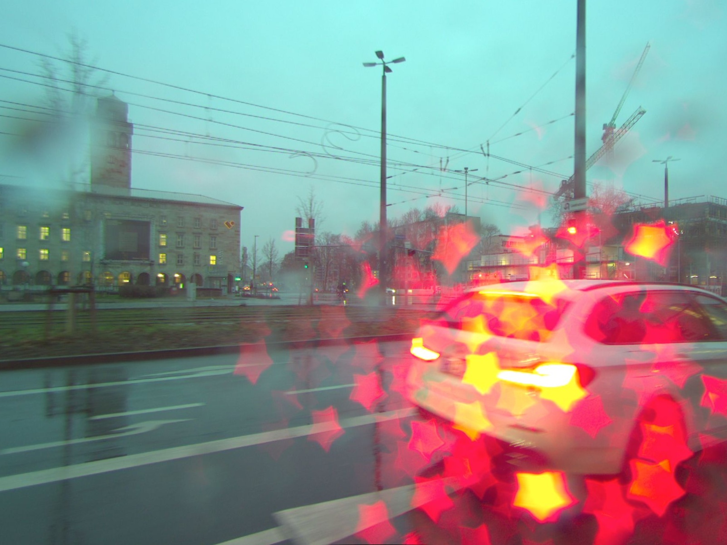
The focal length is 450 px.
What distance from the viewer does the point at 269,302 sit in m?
22.8

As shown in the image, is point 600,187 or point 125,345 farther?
point 600,187

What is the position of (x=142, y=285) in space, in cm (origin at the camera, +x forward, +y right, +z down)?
(4580, -2211, 131)

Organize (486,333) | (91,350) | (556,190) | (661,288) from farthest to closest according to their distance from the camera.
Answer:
(556,190) > (91,350) > (661,288) > (486,333)

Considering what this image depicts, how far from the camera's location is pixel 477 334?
10.5ft

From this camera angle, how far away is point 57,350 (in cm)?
757

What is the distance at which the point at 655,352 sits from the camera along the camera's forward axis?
315cm

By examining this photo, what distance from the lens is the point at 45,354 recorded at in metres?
7.23

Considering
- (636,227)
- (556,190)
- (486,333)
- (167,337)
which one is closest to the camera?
(486,333)

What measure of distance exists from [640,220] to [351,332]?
36.7 feet

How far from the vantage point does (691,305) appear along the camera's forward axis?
12.0 ft

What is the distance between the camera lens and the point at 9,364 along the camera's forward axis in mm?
6941

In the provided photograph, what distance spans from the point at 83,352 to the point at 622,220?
15.9 meters

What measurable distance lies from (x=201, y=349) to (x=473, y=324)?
20.7 ft

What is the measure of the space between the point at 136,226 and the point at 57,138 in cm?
4548

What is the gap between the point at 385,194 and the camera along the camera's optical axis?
24.8 metres

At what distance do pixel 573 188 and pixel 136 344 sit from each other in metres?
14.6

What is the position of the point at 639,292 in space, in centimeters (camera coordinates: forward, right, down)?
(346, 218, 16)

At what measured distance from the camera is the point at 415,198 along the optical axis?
80.9 feet

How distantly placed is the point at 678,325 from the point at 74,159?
1026cm

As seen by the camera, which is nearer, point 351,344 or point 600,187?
point 351,344

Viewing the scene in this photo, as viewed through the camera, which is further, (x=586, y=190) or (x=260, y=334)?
(x=586, y=190)

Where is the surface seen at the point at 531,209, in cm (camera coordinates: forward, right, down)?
(1664, 634, -230)
